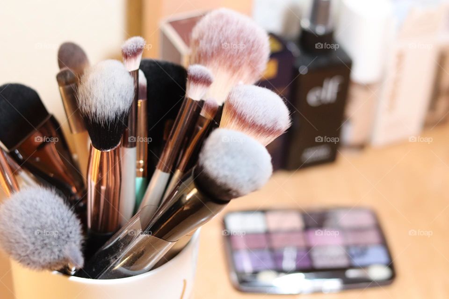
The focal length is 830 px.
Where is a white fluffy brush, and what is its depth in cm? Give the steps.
Position in the image: (255, 113)
Opposite edges: (225, 102), (289, 125)
Size in the image = √((289 - 225)² + (125 - 102)²) = 68 px
Real size ≈ 3.5 cm
Distance from the camera = focal length × real size / size in the image = 830 × 3.5 / 68 = 42.7 cm
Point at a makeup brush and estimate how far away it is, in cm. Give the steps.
Position in the image: (188, 204)
Opposite edges: (95, 277), (261, 144)
Size in the image = √((261 - 95)² + (277 - 144)²) = 213 px
Real size ≈ 10.3 cm
Distance from the camera = focal length × real size / size in the image = 830 × 10.3 / 213 = 40.1 cm
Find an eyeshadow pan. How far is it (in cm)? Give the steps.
Position in the image: (352, 218)
Opposite edges: (329, 217), (375, 218)
Size in the image = √((375 - 329)² + (218 - 217)²) = 46 px
Real size ≈ 3.6 cm
Distance from the camera = focal length × real size / size in the image = 830 × 3.6 / 46 = 65.0 cm
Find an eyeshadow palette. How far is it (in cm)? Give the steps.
Position in the image: (306, 250)
Opposite edges: (227, 248), (388, 252)
Size in the image = √((388 - 227)² + (252 - 248)²) = 161 px
Real size ≈ 12.0 cm
Distance from the camera = focal length × real size / size in the image = 830 × 12.0 / 161 = 61.9 cm
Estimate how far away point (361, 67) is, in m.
0.686
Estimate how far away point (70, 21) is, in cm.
58.0
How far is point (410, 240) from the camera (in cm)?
64.9
